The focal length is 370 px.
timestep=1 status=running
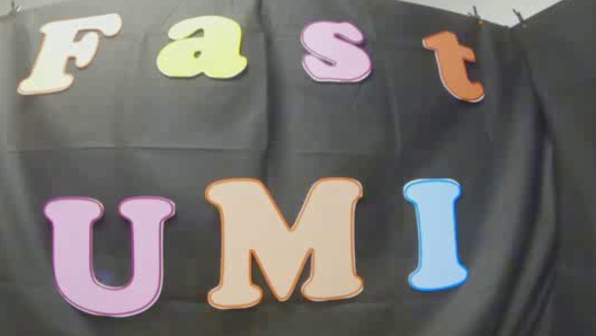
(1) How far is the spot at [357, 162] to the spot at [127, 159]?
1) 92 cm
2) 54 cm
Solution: 2)
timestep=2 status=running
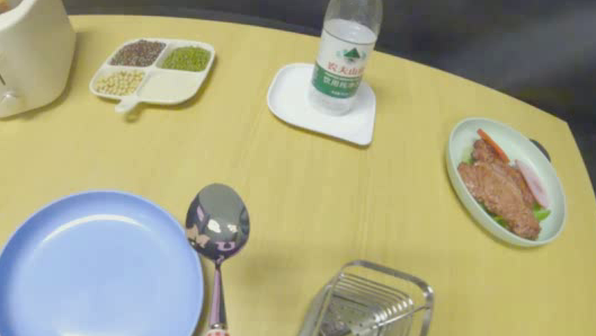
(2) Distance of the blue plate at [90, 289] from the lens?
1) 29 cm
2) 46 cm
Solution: 1)
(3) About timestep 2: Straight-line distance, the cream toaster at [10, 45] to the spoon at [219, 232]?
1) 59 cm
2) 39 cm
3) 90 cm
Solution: 2)
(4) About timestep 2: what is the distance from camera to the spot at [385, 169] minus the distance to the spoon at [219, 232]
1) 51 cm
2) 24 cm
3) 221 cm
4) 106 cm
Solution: 2)
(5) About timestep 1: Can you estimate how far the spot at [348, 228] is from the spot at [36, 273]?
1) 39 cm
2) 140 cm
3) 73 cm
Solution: 3)
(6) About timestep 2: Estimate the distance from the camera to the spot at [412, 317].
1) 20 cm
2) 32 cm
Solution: 2)
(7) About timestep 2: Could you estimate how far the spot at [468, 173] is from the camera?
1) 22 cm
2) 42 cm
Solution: 2)
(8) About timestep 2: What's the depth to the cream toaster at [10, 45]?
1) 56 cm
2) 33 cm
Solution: 2)
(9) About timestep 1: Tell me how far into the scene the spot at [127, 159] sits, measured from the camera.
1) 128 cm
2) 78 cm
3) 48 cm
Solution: 2)
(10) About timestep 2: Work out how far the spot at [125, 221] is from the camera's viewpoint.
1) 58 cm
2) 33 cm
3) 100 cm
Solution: 2)
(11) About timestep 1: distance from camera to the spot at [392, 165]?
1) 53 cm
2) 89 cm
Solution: 2)
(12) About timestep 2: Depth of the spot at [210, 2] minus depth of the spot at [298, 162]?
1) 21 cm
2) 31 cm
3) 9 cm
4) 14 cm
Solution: 1)
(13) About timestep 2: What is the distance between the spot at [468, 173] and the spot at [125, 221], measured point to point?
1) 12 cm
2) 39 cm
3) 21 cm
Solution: 2)
